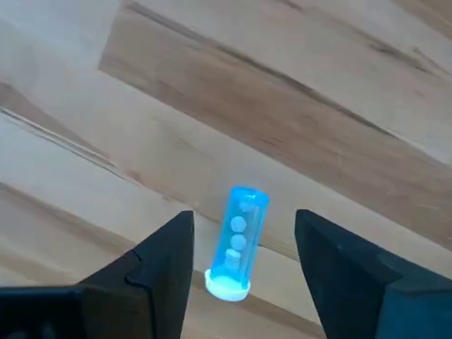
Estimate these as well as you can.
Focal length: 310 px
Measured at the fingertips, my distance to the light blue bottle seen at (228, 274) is 8 centimetres.
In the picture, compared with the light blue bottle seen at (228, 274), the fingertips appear higher.
